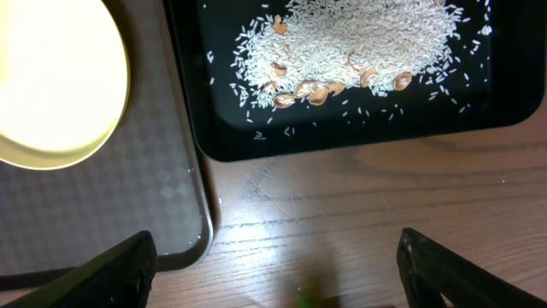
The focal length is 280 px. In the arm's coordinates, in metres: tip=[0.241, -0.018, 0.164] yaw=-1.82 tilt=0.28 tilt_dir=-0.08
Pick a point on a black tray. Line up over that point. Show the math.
Black tray: at (504, 99)
Spot straight below the gripper: (280, 160)
Error right in the picture ~ 0.198 m
Error up in the picture ~ 0.061 m
Picture right, in the arm's axes = (cos(yaw), sin(yaw)) = (cos(-1.82), sin(-1.82)) = (-0.247, -0.969)
Picture up, in the arm's axes = (-sin(yaw), cos(yaw)) = (0.969, -0.247)
Move = error right * picture right + error up * picture up = 0.198 * (-0.247, -0.969) + 0.061 * (0.969, -0.247) = (0.010, -0.207) m
Target = tip + move = (0.241, -0.018) + (0.010, -0.207) = (0.251, -0.225) m
Distance to move = sqrt(0.010**2 + (-0.207)**2) = 0.207 m
Lined up before moving (within 0.02 m)? 0.207 >= 0.02, so no
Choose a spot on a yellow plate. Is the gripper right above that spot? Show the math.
Yellow plate: at (63, 56)
Spot straight below the gripper: (280, 160)
Error right in the picture ~ -0.207 m
Error up in the picture ~ 0.098 m
Picture right, in the arm's axes = (cos(yaw), sin(yaw)) = (cos(-1.82), sin(-1.82)) = (-0.247, -0.969)
Picture up, in the arm's axes = (-sin(yaw), cos(yaw)) = (0.969, -0.247)
Move = error right * picture right + error up * picture up = -0.207 * (-0.247, -0.969) + 0.098 * (0.969, -0.247) = (0.146, 0.176) m
Target = tip + move = (0.241, -0.018) + (0.146, 0.176) = (0.387, 0.158) m
Distance to move = sqrt(0.146**2 + 0.176**2) = 0.229 m
Lined up (within 0.02 m)? 0.229 >= 0.02, so no
